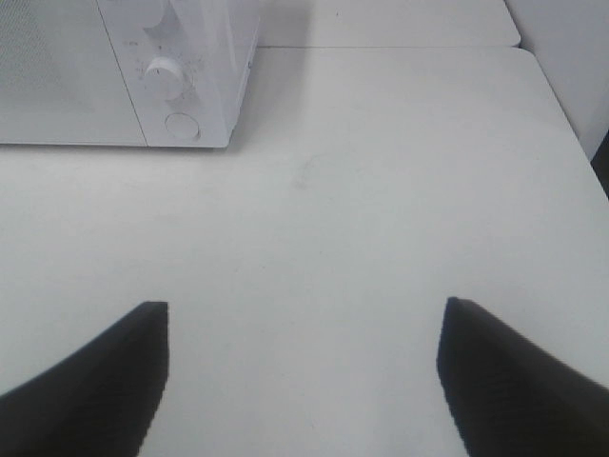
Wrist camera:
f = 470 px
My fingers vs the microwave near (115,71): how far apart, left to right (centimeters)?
That's 17.6 cm left.
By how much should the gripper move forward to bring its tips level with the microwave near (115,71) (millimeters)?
Approximately 387 mm.
